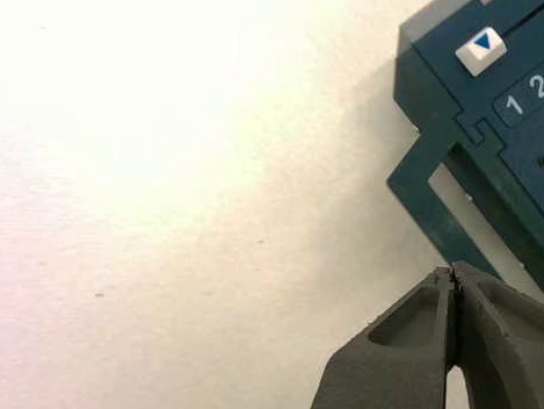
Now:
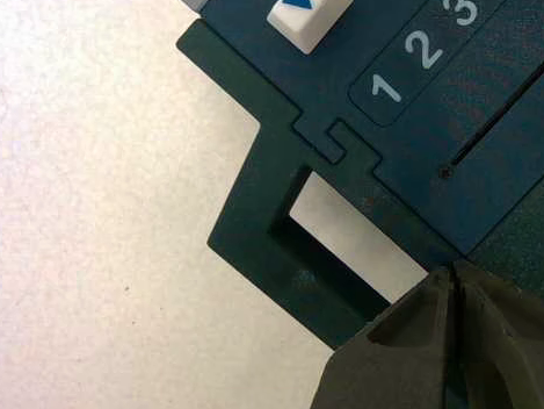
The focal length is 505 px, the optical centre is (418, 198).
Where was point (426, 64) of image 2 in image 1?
[540, 95]
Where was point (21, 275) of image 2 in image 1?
[185, 217]
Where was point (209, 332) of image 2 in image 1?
[314, 286]
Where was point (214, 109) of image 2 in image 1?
[356, 121]
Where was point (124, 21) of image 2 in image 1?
[309, 52]
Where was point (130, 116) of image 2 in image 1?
[296, 116]
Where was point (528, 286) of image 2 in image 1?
out of view
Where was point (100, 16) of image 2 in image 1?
[293, 46]
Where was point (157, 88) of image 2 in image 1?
[319, 100]
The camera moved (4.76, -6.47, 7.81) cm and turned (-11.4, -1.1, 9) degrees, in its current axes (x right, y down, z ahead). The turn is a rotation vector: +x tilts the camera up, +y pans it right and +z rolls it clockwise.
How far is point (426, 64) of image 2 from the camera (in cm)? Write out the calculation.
In image 1: (540, 95)
Lens distortion: small
Without the rotation = (540, 95) rotated by (11.4, 1.1, -9) degrees = (532, -37)
Parallax in x = 532 - 426 = 106 px
Pixels from centre = 532 - 418 = 114 px
Depth = (focal length × move right - pixels from centre × move ahead) / parallax = (505 × 4.76 - 114 × 7.81) / 106 = (2403.8 - 890.34) / 106 = 1513.46 / 106 = 14.3 cm
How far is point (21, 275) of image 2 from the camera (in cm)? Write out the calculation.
In image 1: (185, 217)
Lens distortion: too large to triangulate
Depth ≈ 23.6 cm
